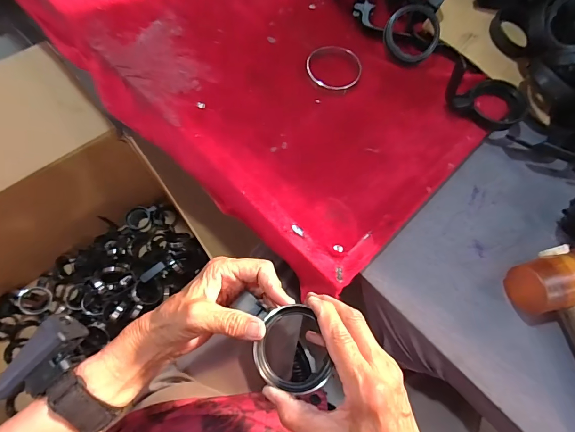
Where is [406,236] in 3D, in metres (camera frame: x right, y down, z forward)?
(0.139, 0.023, 0.390)

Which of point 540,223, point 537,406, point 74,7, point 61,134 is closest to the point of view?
point 537,406

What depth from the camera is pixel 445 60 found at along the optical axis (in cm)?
46.2

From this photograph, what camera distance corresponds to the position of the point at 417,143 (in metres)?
0.43

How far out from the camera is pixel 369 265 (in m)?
0.38

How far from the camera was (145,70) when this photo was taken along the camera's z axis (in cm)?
43.2

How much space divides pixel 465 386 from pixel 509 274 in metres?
0.13

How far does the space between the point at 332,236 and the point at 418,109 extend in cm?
22.0

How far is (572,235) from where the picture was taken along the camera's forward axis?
1.327ft

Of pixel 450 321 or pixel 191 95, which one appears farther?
pixel 191 95

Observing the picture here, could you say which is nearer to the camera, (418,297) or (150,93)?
(418,297)

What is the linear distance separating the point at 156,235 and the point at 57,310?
331 millimetres

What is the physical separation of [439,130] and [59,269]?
1099mm

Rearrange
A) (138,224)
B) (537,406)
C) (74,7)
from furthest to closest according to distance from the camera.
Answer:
(138,224) → (74,7) → (537,406)

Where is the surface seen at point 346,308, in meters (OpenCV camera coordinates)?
(0.051, 0.079, 0.292)

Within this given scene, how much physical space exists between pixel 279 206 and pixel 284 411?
0.654 feet

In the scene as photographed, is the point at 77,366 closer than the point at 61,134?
Yes

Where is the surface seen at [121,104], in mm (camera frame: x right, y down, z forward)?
(-227, -152, 478)

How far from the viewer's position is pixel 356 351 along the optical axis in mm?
260

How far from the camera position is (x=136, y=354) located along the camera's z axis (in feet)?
1.02

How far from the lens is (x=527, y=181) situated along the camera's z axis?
0.43 meters

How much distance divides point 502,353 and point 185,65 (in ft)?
1.64

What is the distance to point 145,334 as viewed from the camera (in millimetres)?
309
